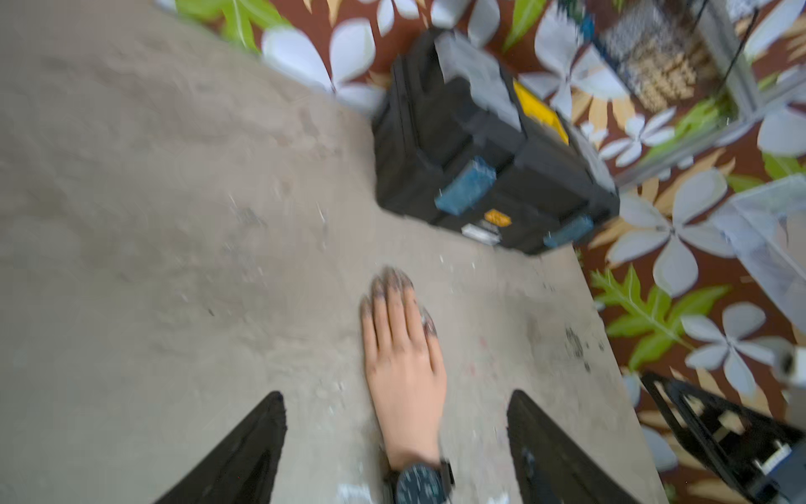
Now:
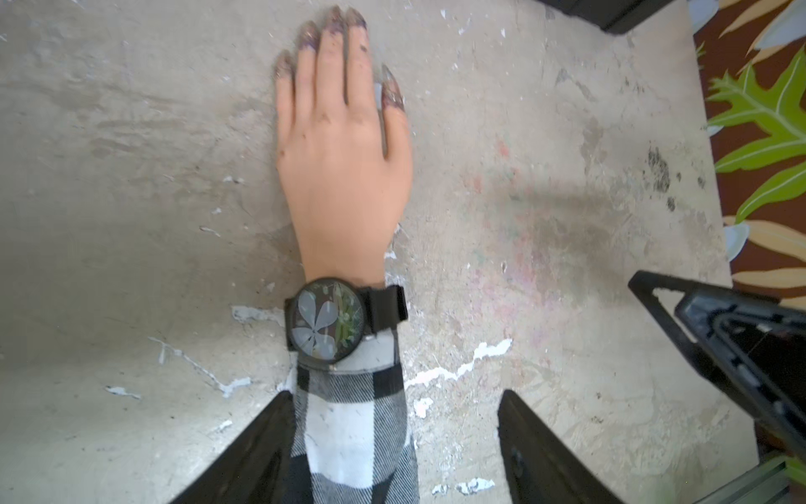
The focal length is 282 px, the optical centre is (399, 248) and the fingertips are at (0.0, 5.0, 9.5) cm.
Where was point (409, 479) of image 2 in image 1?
out of view
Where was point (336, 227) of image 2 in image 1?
[412, 423]
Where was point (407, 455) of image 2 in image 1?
out of view
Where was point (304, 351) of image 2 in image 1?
out of view
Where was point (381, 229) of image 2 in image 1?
[434, 422]
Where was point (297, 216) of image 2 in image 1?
[386, 415]
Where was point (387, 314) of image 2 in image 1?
[447, 484]
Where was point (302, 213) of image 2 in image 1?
[390, 413]
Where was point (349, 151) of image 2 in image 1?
[416, 371]
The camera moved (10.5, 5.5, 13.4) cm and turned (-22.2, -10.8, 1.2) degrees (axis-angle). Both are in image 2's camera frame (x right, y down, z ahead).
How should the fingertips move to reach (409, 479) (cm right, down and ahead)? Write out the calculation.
Same point in image 1: out of view, so can't triangulate
Depth ~ 16.8 cm
Right of the camera ~ 0.6 cm
Down from the camera ~ 12.9 cm
From the fingertips = (right, down, depth) - fingertips = (0.6, 12.9, 16.8) - (0.0, 5.0, 9.5) = (0.6, 7.9, 7.3) cm
Is that point where the fingertips would close? no
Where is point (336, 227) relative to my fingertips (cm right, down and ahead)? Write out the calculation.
Same point in image 1: (412, 423)
Lens distortion: small
Corrected for the turn = (412, 423) rotated by (22.2, 10.8, -1.2) degrees = (464, 297)
Disparity in x = 464 - 336 = 128 px
Pixels from centre = 464 - 399 = 65 px
Depth = (focal length * move right - pixels from centre * move ahead) / disparity = (282 * 10.5 - 65 * 13.4) / 128 = (2961 - 871) / 128 = 2090 / 128 = 16.3 cm
Right of the camera = (x - centre x) * depth / focal length = (336 - 399) * 16.3 / 282 = -3.6 cm
Down from the camera = (y - centre y) * depth / focal length = (227 - 248) * 16.3 / 282 = -1.2 cm
From the fingertips = (right, down, depth) - fingertips = (-3.6, -1.2, 16.3) - (0.0, 5.0, 9.5) = (-3.6, -6.2, 6.8) cm
Is that point where the fingertips would close? no
